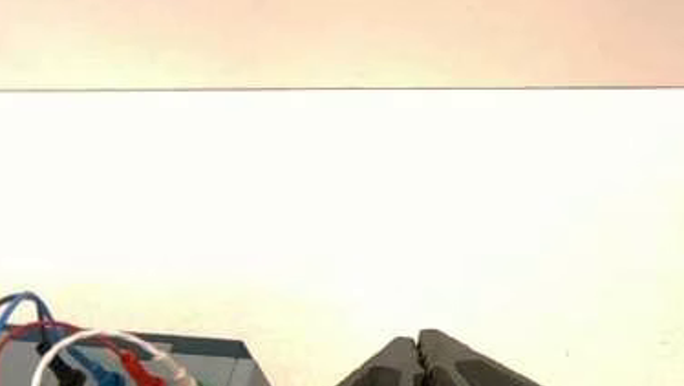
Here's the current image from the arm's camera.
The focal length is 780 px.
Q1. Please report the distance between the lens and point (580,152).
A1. 538 mm.

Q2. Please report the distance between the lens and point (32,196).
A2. 635 mm.

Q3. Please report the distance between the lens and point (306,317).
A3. 493 mm.

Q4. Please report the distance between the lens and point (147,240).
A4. 571 mm.

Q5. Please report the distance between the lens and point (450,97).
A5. 606 mm.

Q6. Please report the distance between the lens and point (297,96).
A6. 650 mm.

